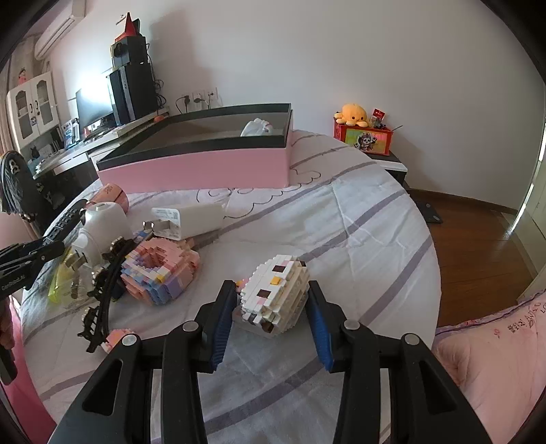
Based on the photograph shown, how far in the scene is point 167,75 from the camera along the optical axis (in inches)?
38.26

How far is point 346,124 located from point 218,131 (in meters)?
0.850

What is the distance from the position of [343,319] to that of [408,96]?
1.516m

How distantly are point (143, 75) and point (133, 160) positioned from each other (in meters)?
1.216

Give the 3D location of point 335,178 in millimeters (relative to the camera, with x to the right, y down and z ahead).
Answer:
(76, -64, 227)

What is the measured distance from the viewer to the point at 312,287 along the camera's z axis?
109mm

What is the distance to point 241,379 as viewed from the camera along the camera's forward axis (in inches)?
3.45

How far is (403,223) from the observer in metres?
0.165

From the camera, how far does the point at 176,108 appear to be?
3.710 feet

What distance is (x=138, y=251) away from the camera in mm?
133

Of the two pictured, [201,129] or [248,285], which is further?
[201,129]

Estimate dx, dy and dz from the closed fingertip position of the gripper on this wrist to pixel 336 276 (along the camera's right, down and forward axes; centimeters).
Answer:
(4.3, -0.9, 0.2)

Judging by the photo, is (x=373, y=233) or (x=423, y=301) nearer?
(x=423, y=301)

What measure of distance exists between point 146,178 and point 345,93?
1.260 meters

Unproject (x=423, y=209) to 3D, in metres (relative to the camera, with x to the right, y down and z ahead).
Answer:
(1.153, -0.184, 1.257)

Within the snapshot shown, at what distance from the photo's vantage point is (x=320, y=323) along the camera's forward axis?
8.3 cm

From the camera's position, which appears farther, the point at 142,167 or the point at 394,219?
the point at 142,167

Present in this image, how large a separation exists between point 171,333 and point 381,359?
3.19 inches

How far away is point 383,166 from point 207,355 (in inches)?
44.87

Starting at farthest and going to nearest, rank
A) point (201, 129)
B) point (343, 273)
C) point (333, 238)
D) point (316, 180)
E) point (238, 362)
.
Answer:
point (201, 129), point (316, 180), point (333, 238), point (343, 273), point (238, 362)

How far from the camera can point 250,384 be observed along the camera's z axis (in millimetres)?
86

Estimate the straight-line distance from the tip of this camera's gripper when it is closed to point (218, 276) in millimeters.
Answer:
38

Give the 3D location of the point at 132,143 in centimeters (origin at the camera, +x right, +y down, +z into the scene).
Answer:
(-24.4, -16.2, 29.3)

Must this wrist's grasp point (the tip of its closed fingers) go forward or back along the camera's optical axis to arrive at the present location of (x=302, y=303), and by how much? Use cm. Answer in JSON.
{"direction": "back", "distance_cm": 2.2}

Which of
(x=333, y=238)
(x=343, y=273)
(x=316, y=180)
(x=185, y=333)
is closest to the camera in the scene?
(x=185, y=333)

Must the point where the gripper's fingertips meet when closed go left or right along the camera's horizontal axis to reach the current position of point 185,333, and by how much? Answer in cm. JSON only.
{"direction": "left", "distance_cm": 3.3}

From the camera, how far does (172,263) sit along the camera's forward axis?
12.6 centimetres
